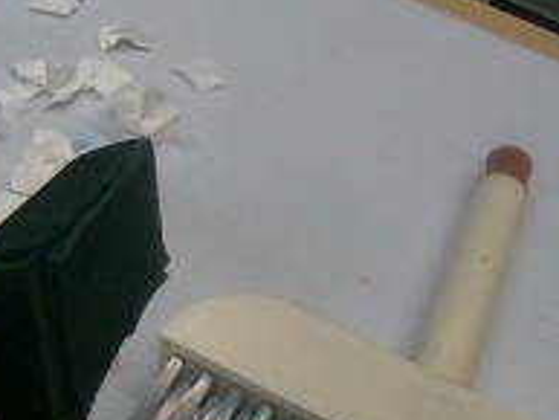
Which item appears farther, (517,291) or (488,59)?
(488,59)

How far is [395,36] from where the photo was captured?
1.289 feet

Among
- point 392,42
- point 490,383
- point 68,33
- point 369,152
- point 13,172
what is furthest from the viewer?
point 392,42

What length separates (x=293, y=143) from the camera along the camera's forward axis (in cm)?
29.5

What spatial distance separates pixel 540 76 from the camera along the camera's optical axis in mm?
387

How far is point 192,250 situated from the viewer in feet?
0.787

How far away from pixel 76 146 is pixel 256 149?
76 millimetres

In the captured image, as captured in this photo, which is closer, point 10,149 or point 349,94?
point 10,149

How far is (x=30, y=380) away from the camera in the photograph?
0.070 metres

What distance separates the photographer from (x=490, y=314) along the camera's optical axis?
23.3 centimetres

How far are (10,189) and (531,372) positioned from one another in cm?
20.3

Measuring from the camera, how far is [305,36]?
1.220ft

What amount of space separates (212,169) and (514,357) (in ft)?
0.465

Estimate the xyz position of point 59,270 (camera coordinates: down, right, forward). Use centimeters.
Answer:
(0.6, -2.3, 7.0)

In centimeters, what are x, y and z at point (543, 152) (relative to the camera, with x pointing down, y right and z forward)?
(-3.1, 14.2, 32.7)

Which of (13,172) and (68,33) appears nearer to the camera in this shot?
(13,172)

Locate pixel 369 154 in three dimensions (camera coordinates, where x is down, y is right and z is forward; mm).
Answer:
(-27, 44, 299)

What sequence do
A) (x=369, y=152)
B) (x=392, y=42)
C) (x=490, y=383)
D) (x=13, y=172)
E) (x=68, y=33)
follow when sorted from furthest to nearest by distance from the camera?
(x=392, y=42) > (x=68, y=33) > (x=369, y=152) > (x=13, y=172) > (x=490, y=383)

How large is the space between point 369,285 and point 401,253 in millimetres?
24

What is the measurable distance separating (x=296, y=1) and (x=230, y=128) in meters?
0.150

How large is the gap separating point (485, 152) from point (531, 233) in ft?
0.187

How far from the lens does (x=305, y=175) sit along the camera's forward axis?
0.281 metres

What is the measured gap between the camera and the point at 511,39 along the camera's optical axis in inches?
18.33
